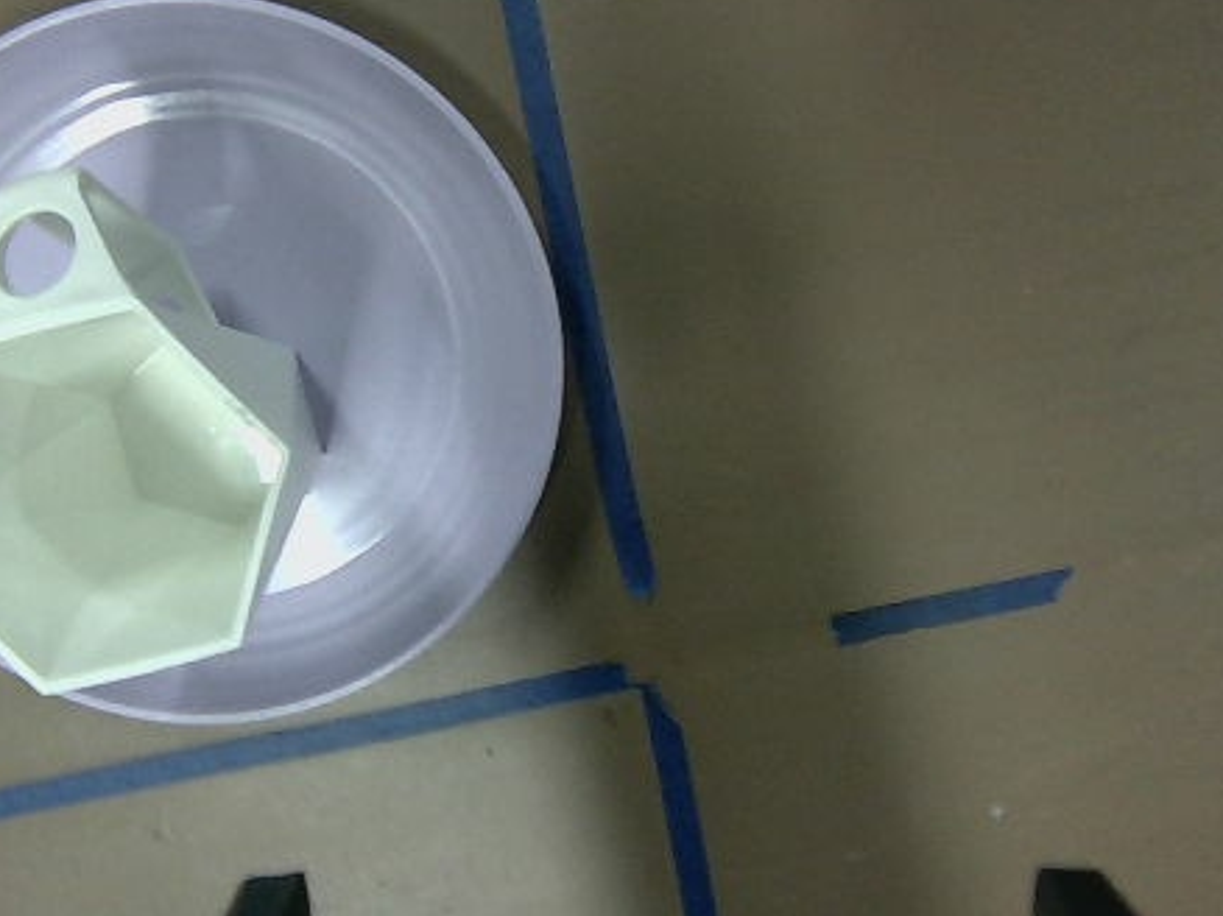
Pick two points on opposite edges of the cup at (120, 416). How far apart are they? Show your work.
Actual size ≈ 11.0 cm
Endpoints: (16, 670), (186, 260)
Size in pixels = sqrt((186 - 16)^2 + (670 - 260)^2) = 444 px
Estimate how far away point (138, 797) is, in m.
0.40
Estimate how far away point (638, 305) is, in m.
0.38
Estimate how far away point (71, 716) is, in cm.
39.3
